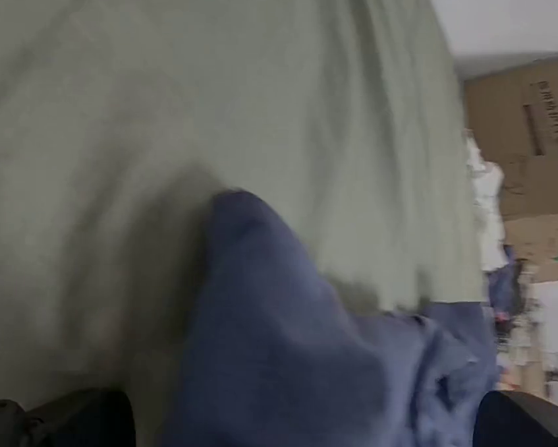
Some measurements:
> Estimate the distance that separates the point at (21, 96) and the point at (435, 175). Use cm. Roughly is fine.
~44 cm
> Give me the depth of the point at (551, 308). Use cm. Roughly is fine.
~257 cm
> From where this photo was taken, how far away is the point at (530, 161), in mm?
~913 mm
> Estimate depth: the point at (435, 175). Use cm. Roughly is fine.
~44 cm
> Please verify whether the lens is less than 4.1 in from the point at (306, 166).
no
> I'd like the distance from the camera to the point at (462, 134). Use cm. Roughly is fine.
~84 cm
